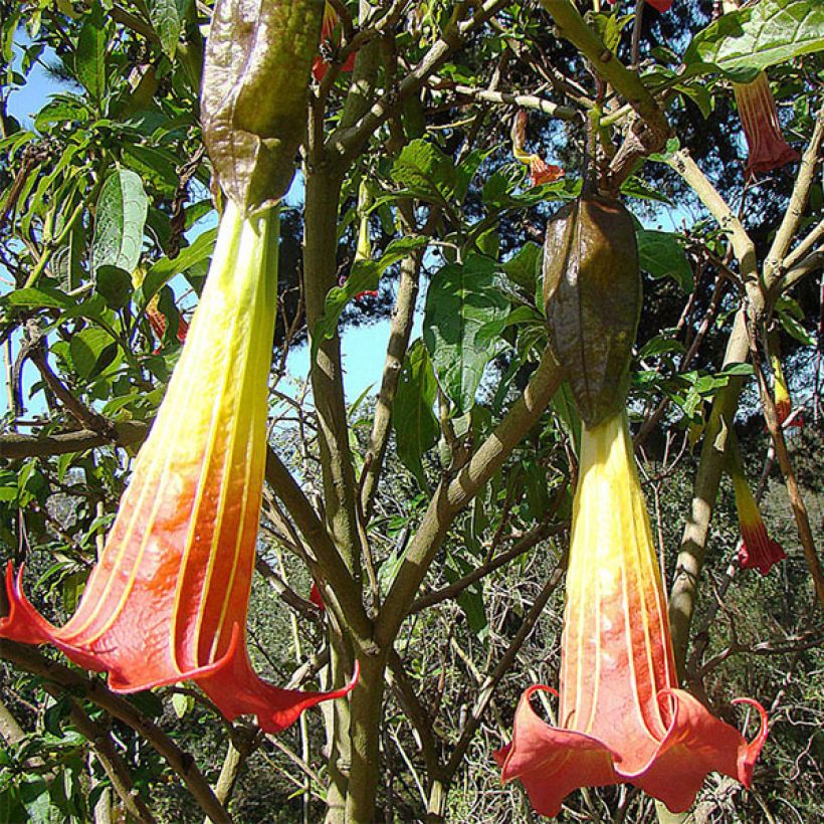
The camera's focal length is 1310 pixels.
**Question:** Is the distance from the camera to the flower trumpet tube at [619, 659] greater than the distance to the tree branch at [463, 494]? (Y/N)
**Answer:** N

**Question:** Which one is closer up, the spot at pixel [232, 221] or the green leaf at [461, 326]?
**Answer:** spot at pixel [232, 221]

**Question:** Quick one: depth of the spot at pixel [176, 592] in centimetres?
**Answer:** 43.4

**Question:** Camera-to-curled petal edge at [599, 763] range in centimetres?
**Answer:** 48.2

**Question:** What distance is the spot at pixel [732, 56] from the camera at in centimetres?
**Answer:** 49.2

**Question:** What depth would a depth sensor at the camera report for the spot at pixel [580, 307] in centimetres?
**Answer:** 50.1

